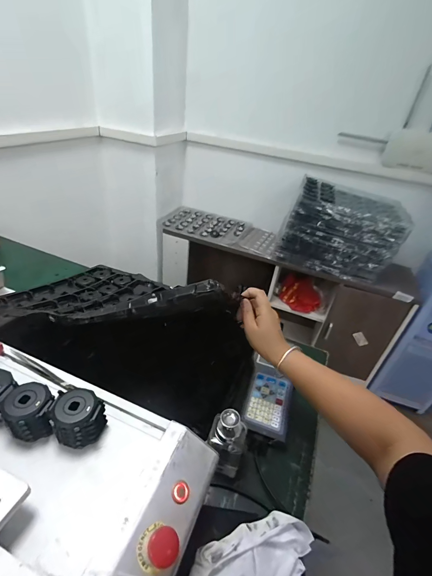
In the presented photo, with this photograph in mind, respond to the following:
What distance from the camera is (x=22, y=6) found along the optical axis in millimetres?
1224

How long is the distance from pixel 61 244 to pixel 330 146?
1.523m

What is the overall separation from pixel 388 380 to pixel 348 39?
1.589 meters

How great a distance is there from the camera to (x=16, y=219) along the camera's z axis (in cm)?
151.4

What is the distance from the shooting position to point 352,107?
4.165ft

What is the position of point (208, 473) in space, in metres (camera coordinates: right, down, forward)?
(-0.009, 0.223, 0.347)

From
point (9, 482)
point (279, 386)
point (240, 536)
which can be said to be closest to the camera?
point (9, 482)

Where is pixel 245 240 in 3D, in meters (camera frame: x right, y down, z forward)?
(0.142, -0.230, 1.410)

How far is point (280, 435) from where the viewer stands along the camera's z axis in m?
0.493

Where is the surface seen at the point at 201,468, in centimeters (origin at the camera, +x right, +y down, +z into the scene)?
(-1.7, 21.6, 34.6)

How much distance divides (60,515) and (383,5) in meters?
1.706

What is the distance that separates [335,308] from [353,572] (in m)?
0.934

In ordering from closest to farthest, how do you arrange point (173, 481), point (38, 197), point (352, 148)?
point (173, 481) < point (352, 148) < point (38, 197)

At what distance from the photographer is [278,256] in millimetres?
1241

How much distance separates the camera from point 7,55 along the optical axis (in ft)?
4.159

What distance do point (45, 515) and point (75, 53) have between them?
1721 mm

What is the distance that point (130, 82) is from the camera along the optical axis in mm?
1234

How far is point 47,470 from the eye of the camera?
0.311 metres

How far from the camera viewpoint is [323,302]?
4.677 ft

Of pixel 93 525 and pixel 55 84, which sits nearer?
pixel 93 525

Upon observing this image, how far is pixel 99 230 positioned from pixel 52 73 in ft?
2.400

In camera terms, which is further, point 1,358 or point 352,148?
point 352,148

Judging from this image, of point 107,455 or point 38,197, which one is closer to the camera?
point 107,455
